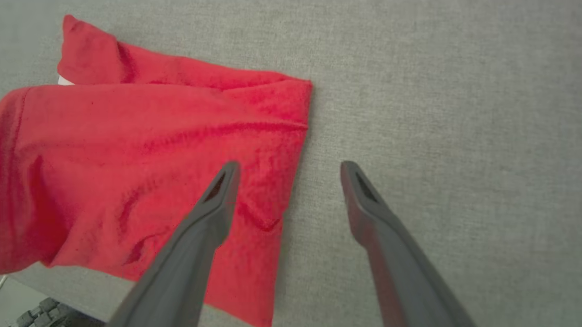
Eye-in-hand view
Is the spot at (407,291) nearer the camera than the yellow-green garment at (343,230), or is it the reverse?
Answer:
I can't see the yellow-green garment here.
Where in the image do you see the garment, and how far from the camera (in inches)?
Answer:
(137,151), 6.6 in
